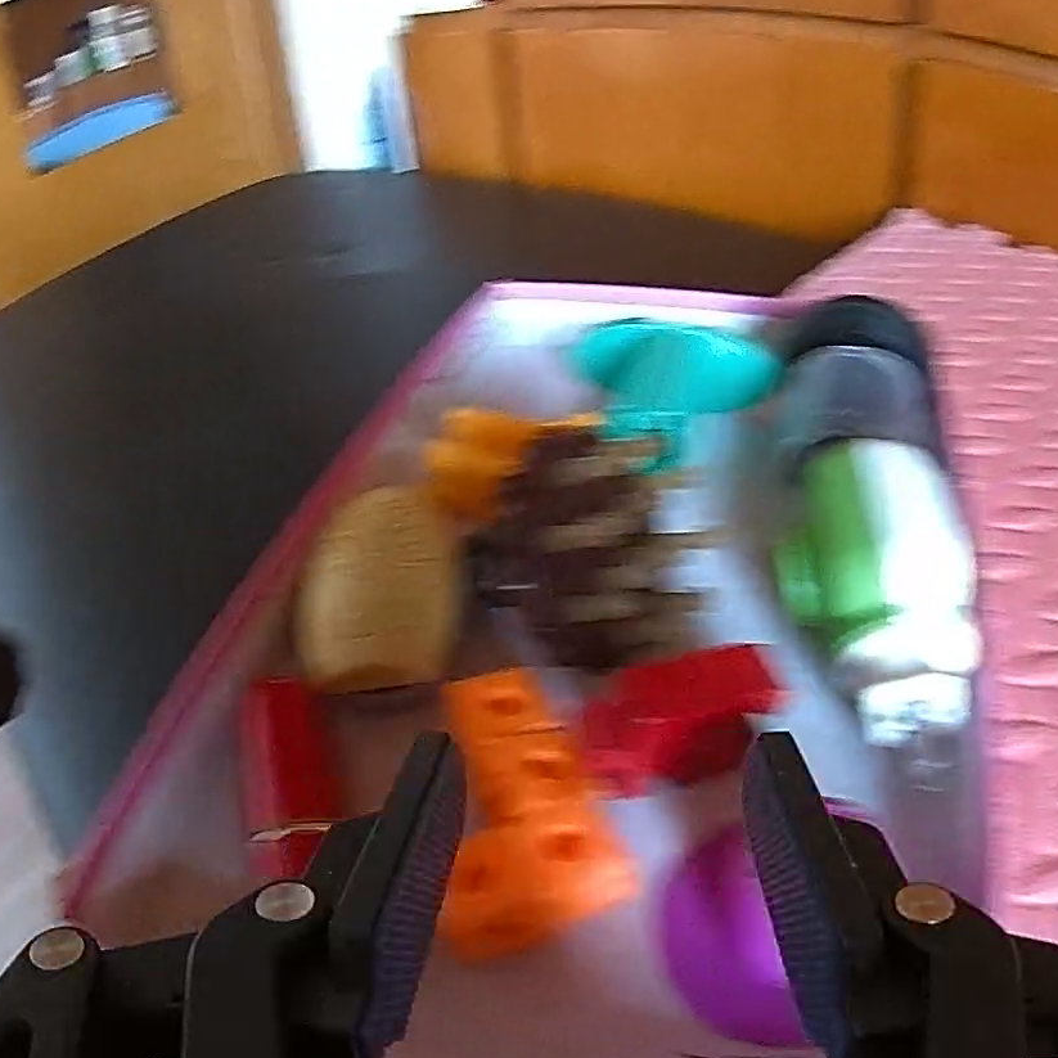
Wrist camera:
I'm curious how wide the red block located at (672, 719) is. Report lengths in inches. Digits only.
1.8
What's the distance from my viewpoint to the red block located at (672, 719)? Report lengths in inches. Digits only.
6.4
